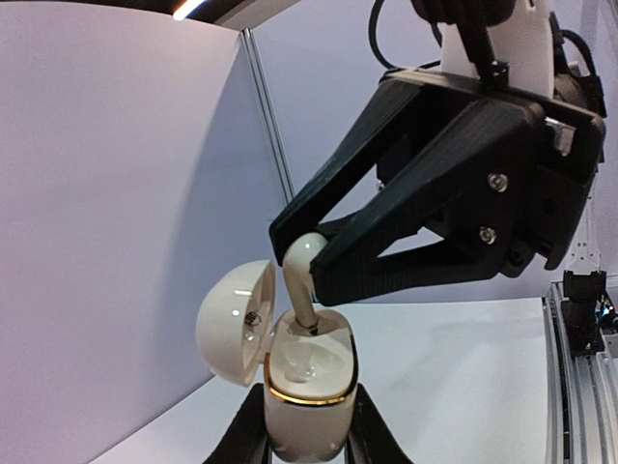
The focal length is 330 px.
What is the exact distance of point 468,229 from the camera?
10.7 centimetres

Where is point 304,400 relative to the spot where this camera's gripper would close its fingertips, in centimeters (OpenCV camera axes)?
(-0.1, -1.3, -2.4)

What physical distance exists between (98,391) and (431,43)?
42.20 inches

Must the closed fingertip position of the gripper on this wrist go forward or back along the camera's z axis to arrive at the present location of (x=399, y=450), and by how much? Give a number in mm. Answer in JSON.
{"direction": "back", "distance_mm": 35}

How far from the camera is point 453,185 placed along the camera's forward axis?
8.2cm

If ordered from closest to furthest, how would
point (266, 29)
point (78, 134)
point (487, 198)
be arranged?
1. point (487, 198)
2. point (78, 134)
3. point (266, 29)

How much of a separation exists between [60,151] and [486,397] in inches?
34.31

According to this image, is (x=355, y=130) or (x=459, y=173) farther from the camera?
(x=355, y=130)

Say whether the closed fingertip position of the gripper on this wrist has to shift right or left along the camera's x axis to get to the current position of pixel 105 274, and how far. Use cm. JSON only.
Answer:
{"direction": "left", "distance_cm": 39.2}

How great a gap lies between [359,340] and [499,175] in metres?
0.71

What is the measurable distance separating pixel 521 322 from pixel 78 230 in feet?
3.02

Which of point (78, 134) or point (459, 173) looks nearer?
point (459, 173)

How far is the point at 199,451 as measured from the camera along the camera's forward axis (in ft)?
1.53

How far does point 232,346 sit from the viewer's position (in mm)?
74

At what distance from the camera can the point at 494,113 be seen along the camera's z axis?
83mm

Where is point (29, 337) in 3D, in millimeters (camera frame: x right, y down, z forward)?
(-483, 193, 411)

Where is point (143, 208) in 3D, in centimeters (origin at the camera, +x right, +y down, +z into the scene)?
(-34.8, -4.0, 64.5)

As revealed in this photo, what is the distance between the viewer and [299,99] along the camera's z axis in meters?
0.94

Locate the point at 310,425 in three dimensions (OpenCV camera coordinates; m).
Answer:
(0.001, 0.047, 0.068)

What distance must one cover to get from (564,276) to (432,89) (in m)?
0.58

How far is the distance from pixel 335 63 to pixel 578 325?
876 mm

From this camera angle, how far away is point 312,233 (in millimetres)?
95

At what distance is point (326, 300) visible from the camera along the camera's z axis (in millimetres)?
86

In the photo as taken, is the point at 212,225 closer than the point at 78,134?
No

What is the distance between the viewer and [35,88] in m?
0.44

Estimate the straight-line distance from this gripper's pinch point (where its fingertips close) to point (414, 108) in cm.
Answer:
10.2

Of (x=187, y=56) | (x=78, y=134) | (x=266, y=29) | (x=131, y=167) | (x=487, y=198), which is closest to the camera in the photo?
(x=487, y=198)
